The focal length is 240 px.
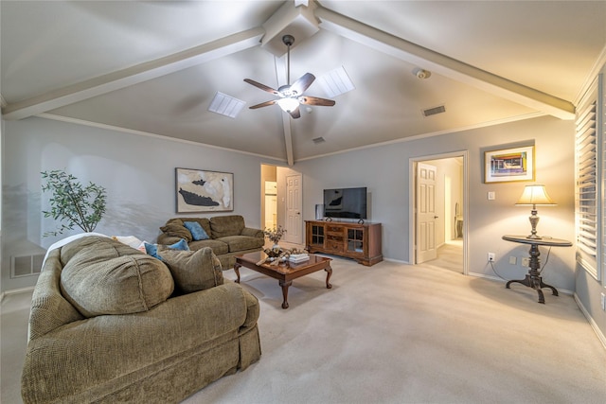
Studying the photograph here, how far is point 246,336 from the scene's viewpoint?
1.75m

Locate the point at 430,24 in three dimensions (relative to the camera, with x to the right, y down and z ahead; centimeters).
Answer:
(114, -160, 213)

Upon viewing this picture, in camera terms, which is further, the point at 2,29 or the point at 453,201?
the point at 453,201

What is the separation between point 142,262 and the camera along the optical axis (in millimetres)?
1331

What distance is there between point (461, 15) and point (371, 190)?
3.34 meters

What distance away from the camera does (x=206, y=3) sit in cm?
211

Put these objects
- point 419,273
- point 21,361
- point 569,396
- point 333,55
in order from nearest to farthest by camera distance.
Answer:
1. point 569,396
2. point 21,361
3. point 333,55
4. point 419,273

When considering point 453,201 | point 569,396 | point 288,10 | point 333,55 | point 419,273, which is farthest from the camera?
point 453,201

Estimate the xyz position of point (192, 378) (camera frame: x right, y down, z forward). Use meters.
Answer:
(-0.69, 1.11, 1.48)

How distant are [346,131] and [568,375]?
4.23 meters

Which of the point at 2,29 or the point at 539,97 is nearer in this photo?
the point at 2,29

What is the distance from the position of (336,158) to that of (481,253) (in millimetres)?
3335

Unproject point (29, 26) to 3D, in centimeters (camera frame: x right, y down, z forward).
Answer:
(-231, -148, 201)

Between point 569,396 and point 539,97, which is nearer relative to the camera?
point 569,396

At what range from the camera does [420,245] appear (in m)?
4.55

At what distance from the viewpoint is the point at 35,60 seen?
92.2 inches

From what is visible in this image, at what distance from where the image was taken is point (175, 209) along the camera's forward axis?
4668 mm

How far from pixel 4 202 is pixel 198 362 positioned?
12.5ft

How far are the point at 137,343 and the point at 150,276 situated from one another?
33 cm

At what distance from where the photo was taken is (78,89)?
2.80m

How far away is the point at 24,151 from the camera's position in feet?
10.8

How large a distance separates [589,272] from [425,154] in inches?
100

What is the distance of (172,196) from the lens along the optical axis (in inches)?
183
